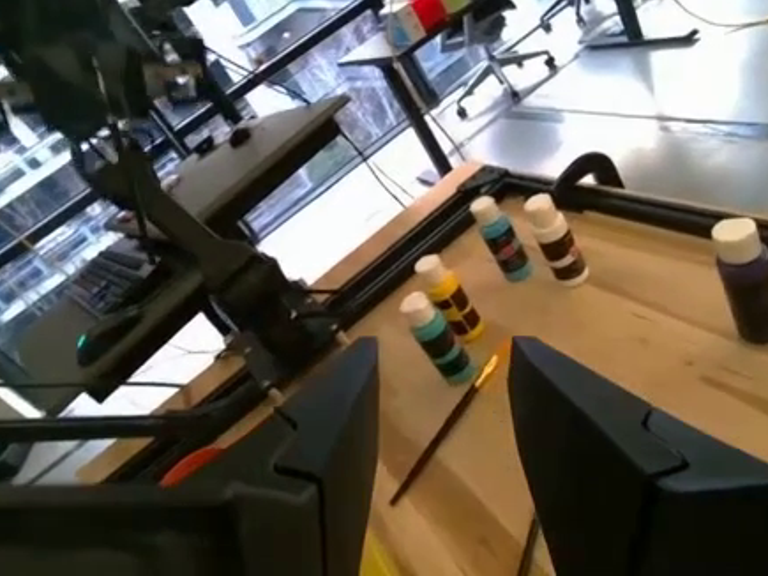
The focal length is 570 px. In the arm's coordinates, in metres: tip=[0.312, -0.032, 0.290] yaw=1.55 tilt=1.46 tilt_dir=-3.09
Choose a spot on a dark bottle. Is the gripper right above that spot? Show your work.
Dark bottle: pixel (745, 265)
Spot straight below the gripper: below the picture
Error right in the picture ≈ 0.127 m
Error up in the picture ≈ 0.252 m
Picture right, in the arm's axes = (cos(yaw), sin(yaw)) = (cos(1.55), sin(1.55)) = (0.021, 1.000)
Picture up, in the arm's axes = (-sin(yaw), cos(yaw)) = (-1.000, 0.021)
Move = error right × picture right + error up × picture up = 0.127 × (0.021, 1.000) + 0.252 × (-1.000, 0.021) = (-0.249, 0.132) m
Target = tip + move = (0.312, -0.032) + (-0.249, 0.132) = (0.063, 0.100) m
Length of the move = √((-0.249)² + 0.132²) = 0.282 m
Lined up (within 0.02 m)? 0.282 ≥ 0.02, so no
